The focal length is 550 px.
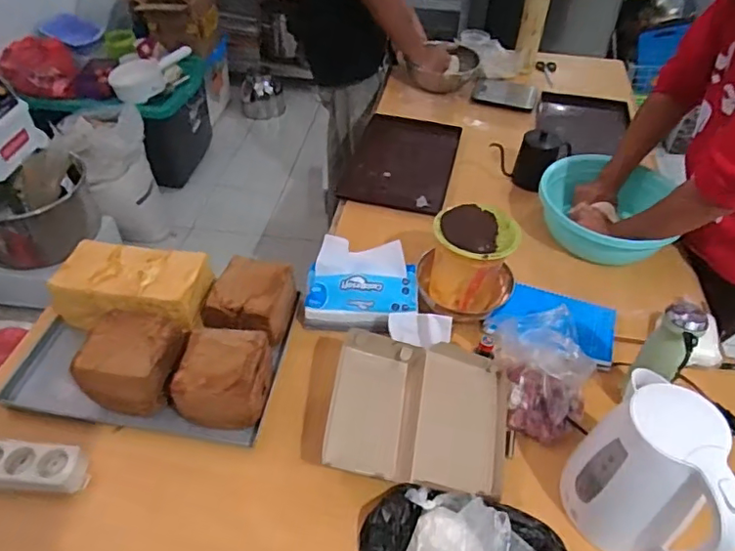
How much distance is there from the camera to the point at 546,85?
5.015 ft

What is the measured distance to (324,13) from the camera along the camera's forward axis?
1536mm

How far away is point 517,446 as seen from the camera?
0.784 m

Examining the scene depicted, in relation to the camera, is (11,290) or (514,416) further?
(11,290)

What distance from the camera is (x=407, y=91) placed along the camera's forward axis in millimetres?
1504

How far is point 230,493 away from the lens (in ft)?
2.576

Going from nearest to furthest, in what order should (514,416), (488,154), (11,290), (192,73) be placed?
(514,416) < (488,154) < (11,290) < (192,73)

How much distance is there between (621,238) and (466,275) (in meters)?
0.327

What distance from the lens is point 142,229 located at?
205.0cm

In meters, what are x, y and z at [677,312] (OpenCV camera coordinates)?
(0.397, 0.047, 0.696)

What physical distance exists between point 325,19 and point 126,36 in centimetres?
103.3

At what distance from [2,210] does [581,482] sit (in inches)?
70.27

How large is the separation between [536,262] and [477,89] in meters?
0.654

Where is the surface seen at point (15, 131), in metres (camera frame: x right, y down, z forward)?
(-0.956, -0.392, 1.501)

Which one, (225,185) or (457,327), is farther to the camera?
(225,185)

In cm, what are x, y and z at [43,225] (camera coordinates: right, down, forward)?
(-92.0, -14.3, 156.9)

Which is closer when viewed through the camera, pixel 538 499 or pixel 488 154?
pixel 538 499

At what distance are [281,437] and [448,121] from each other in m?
0.944

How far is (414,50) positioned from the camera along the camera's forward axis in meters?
1.521

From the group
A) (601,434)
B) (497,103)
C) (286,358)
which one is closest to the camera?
(601,434)

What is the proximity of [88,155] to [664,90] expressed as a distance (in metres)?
1.746

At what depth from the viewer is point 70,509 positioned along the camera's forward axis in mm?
717

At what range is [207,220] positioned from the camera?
2248 millimetres
